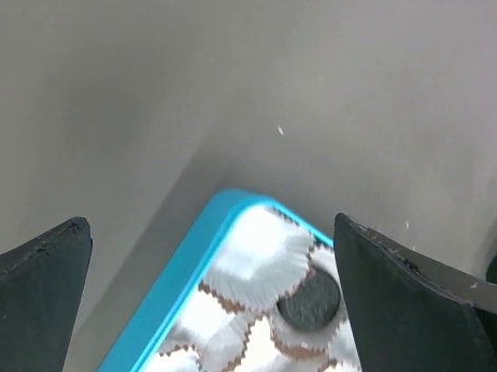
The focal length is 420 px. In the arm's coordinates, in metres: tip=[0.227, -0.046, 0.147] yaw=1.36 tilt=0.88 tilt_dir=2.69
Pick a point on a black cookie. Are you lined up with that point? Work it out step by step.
Black cookie: at (308, 311)
Going straight down, the gripper lands at: (156, 195)
Error right in the image ≈ 0.103 m
Error up in the image ≈ -0.082 m
Image right, in the arm's axes = (cos(yaw), sin(yaw)) = (cos(1.36), sin(1.36)) = (0.209, 0.978)
Image up, in the arm's axes = (-sin(yaw), cos(yaw)) = (-0.978, 0.209)
Move = error right × image right + error up × image up = 0.103 × (0.209, 0.978) + (-0.082) × (-0.978, 0.209) = (0.102, 0.084) m
Goal = tip + move = (0.227, -0.046) + (0.102, 0.084) = (0.329, 0.038) m
Distance to move = √(0.102² + 0.084²) = 0.132 m
Lined up (within 0.02 m)? 0.132 ≥ 0.02, so no
